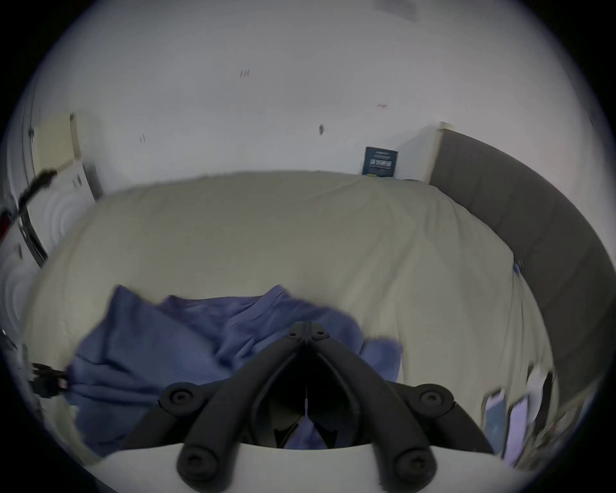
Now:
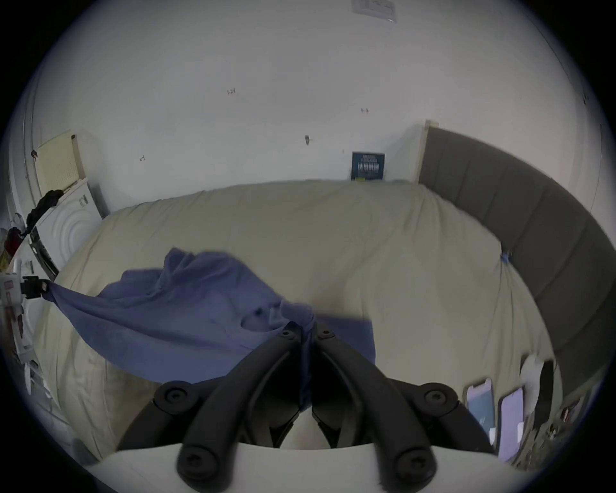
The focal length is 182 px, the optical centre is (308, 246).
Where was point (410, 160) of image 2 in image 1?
[422, 160]
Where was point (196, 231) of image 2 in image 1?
[198, 219]
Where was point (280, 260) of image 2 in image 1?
[299, 258]
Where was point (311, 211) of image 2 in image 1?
[327, 204]
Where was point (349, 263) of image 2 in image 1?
[375, 265]
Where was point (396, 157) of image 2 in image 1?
[409, 156]
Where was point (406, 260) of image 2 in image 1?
[430, 264]
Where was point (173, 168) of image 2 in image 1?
[173, 150]
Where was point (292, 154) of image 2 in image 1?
[303, 143]
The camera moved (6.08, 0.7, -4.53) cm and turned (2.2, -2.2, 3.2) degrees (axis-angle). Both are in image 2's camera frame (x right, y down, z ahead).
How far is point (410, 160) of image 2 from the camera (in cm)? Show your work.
Match in image 1: (422, 160)
Lens distortion: too large to triangulate
Depth ≈ 83.0 cm
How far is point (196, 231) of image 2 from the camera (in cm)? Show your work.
Match in image 1: (198, 219)
Lens distortion: too large to triangulate
Depth ≈ 51.1 cm
